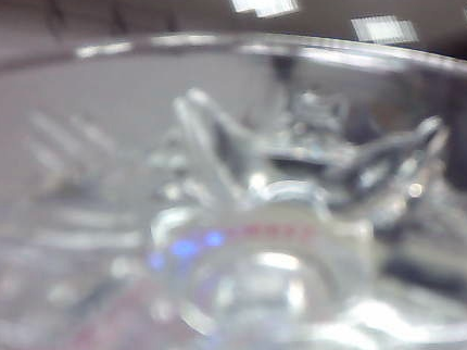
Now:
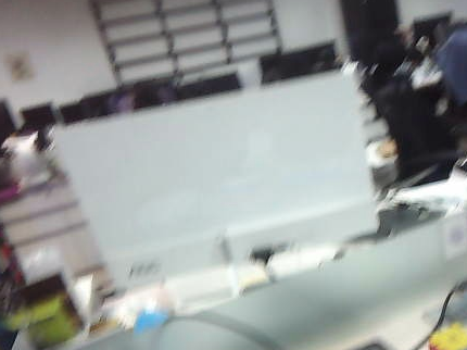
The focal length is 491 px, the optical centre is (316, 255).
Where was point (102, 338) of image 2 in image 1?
out of view
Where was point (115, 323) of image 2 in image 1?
out of view
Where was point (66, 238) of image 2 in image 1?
out of view
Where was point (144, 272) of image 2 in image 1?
out of view
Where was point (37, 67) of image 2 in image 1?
out of view
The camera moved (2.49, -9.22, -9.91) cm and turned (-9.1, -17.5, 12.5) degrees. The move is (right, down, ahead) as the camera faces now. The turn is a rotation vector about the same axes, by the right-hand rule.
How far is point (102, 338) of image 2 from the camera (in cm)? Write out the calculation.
Same point in image 1: out of view, so can't triangulate
Depth by eye: about 71.1 cm
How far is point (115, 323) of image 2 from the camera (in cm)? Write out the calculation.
Same point in image 1: out of view, so can't triangulate
Depth by eye: about 105.2 cm
